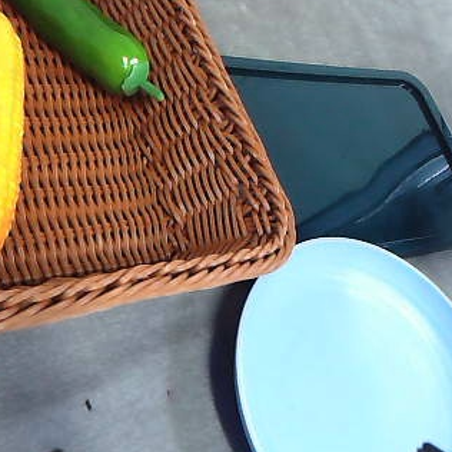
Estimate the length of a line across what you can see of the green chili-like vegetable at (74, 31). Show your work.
Physical size ≈ 3.2 cm
Endpoints: (59, 51), (95, 5)
Size in the image = √((95 − 59)² + (51 − 5)²) = 58 px
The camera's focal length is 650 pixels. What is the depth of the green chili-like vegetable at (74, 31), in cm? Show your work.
Distance from the camera = focal length × physical size / size in the image = 650 × 3.2 / 58 = 35.9 cm
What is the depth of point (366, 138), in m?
0.510
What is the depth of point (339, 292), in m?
0.420
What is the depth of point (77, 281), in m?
0.258
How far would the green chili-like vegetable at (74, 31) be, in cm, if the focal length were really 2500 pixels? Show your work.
Distance from the camera = focal length × physical size / size in the image = 2500 × 3.2 / 58 = 137.9 cm
